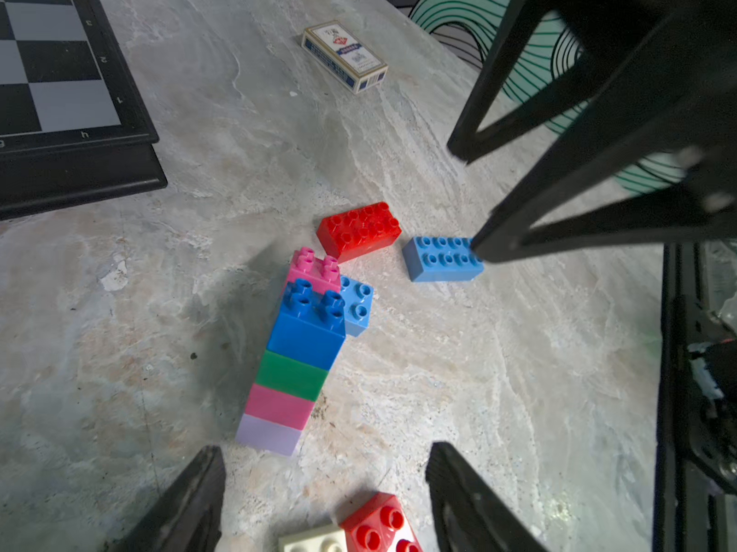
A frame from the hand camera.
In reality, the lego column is 3.1 cm wide.
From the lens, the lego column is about 14.5 cm away.
